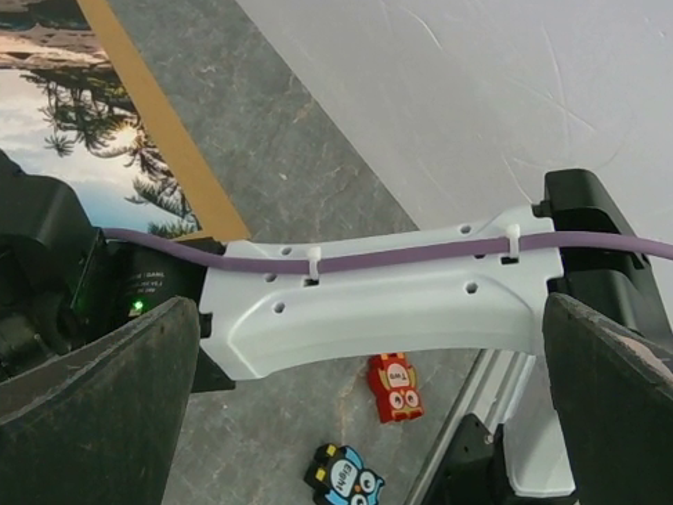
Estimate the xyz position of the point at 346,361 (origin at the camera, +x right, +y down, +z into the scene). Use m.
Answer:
(0.011, 0.111, 0.618)

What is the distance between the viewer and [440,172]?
2.619 ft

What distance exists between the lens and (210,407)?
0.504 metres

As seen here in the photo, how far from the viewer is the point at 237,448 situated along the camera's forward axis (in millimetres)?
501

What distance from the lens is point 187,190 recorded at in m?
0.585

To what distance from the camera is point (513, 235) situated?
0.275 m

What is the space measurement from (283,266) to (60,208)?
0.104 m

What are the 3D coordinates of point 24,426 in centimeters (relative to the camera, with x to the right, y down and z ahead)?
(-4.0, 2.2, 7.9)

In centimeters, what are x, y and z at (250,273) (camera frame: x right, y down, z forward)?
(-4.3, 1.0, 30.9)

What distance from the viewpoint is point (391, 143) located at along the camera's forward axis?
2.670 feet

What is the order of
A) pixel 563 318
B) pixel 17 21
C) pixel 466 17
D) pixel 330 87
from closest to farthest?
pixel 563 318
pixel 17 21
pixel 466 17
pixel 330 87

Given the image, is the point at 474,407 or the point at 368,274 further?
the point at 474,407

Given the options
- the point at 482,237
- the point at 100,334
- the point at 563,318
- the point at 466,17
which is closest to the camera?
the point at 563,318

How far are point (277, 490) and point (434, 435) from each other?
0.212m

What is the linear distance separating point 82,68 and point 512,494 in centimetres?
55.4

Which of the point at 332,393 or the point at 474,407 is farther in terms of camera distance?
the point at 474,407

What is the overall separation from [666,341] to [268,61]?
621mm

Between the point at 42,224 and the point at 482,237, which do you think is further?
the point at 482,237

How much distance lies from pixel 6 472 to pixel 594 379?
9.6cm

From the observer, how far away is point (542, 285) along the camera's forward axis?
0.261m

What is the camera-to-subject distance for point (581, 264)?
0.283 metres

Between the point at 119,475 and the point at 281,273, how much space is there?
199 mm

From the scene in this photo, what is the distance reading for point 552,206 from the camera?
284mm
